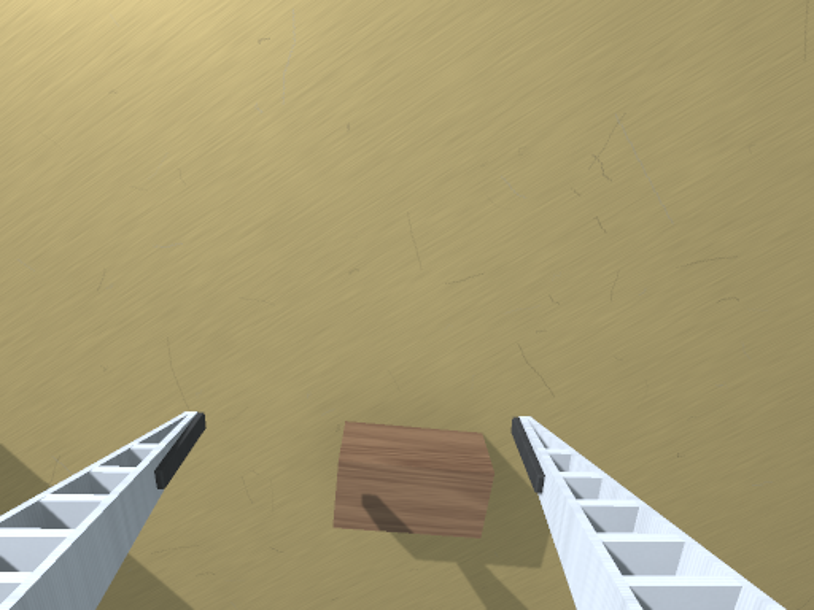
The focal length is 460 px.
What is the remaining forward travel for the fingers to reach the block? 4 cm
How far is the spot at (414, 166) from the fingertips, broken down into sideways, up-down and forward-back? 2 cm to the right, 8 cm up, 7 cm forward
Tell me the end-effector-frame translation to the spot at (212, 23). 6 cm to the left, 13 cm up, 7 cm forward
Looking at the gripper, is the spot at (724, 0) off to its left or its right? Right
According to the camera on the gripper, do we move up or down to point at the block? Down
